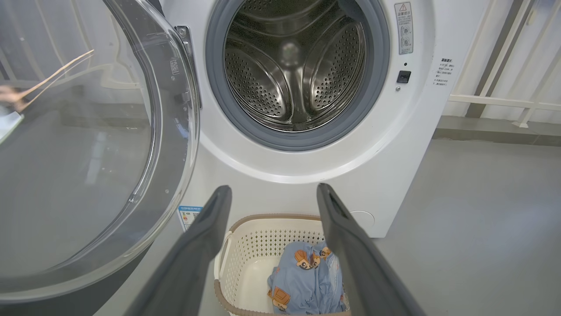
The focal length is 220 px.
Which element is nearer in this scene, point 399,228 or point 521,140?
point 399,228

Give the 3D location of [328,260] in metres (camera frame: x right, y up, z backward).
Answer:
(0.101, -0.220, -0.443)

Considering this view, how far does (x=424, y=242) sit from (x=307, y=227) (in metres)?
0.36

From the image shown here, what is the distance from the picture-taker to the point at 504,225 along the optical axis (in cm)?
65.6

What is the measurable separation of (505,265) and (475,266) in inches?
3.63

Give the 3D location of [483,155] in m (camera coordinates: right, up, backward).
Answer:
(1.010, -0.006, -1.033)

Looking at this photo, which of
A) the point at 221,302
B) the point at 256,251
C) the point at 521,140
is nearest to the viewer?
the point at 221,302

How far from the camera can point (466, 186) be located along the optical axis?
2.694 ft

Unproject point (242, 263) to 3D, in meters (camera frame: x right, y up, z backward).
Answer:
(-0.090, -0.265, -0.520)

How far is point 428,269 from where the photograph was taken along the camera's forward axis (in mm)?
532

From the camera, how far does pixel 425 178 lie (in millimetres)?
864

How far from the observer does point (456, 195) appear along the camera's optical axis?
779mm

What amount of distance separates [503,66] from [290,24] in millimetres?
1231

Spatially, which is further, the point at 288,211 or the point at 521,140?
the point at 521,140

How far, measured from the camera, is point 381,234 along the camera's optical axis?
1.937 feet

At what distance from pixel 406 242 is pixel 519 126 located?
1.17 meters

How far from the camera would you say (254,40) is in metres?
0.58

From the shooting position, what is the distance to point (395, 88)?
387 mm

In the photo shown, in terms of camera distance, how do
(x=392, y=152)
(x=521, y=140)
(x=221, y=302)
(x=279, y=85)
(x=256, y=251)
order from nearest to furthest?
(x=221, y=302) → (x=392, y=152) → (x=256, y=251) → (x=279, y=85) → (x=521, y=140)

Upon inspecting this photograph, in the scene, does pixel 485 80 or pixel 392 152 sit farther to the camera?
pixel 485 80

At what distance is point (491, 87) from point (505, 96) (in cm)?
8.4

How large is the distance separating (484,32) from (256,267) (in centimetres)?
150.8

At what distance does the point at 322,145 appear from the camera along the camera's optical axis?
45.9 centimetres
